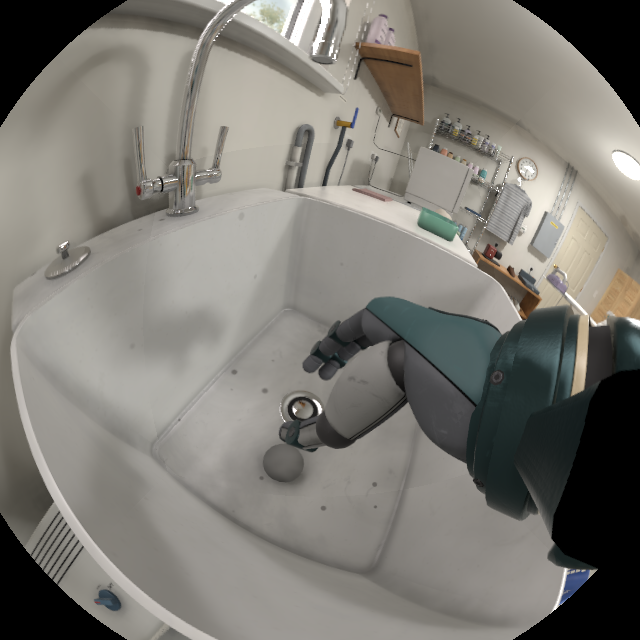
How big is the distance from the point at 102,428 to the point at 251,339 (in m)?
0.385

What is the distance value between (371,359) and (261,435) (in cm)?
35.9

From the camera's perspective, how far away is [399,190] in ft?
7.799

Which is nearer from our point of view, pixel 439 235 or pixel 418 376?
pixel 418 376

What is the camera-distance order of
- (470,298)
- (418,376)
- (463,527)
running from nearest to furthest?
1. (418,376)
2. (463,527)
3. (470,298)

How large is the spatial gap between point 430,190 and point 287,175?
821 millimetres

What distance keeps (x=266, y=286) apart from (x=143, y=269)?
30.6cm

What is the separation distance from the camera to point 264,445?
0.348 metres

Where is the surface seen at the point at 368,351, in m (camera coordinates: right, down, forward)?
(0.020, 0.013, 0.090)

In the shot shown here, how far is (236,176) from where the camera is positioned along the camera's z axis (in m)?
0.406

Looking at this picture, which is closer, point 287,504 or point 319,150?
point 287,504

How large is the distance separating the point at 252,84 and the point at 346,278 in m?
0.506

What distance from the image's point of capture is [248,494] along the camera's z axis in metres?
0.274

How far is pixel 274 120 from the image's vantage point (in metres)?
0.388

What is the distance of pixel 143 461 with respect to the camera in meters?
0.197

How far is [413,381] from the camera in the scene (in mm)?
68

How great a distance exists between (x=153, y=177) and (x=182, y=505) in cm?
45.7

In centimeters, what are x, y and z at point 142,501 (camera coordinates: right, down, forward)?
(-14.1, 14.4, 9.6)

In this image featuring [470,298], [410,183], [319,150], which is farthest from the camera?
[410,183]

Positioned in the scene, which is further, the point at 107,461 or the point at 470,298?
the point at 470,298

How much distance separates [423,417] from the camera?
6.3 cm

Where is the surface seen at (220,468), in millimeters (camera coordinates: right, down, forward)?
(-167, 249, 294)

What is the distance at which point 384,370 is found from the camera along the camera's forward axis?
0.080 m
